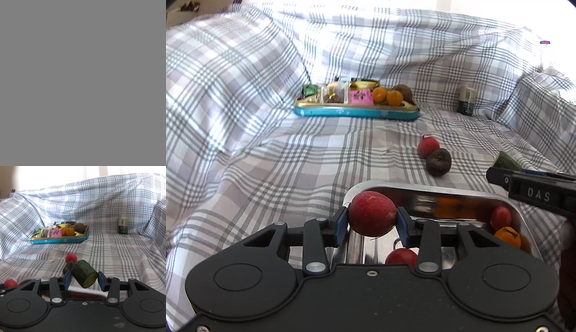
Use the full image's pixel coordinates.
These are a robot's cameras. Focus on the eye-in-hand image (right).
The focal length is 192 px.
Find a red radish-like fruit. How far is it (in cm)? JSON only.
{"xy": [428, 145], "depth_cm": 29.4}
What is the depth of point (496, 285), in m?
0.043
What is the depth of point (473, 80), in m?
0.510
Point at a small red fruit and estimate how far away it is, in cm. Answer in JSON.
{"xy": [500, 217], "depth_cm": 21.0}
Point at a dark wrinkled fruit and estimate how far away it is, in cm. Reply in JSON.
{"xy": [438, 162], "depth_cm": 26.8}
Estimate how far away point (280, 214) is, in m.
0.185
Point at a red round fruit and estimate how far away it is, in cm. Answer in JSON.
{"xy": [372, 213], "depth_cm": 13.2}
